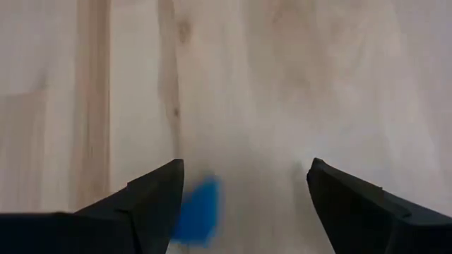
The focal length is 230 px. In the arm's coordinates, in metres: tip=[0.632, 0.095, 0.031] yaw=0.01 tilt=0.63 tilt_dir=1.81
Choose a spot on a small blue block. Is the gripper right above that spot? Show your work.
Small blue block: pixel (198, 212)
Where the gripper would land: (251, 170)
Offset right in the picture: about -0.028 m
Offset up in the picture: about -0.023 m
Picture right, in the arm's axes = (cos(yaw), sin(yaw)) = (cos(0.01), sin(0.01)) = (1.000, 0.010)
Picture up, in the arm's axes = (-sin(yaw), cos(yaw)) = (-0.010, 1.000)
Move = offset right * picture right + offset up * picture up = -0.028 * (1.000, 0.010) + (-0.023) * (-0.010, 1.000) = (-0.028, -0.023) m
Target = tip + move = (0.632, 0.095) + (-0.028, -0.023) = (0.604, 0.072) m
Length of the move = sqrt((-0.028)^2 + (-0.023)^2) = 0.036 m
Lined up (within 0.02 m)? 0.036 >= 0.02, so no
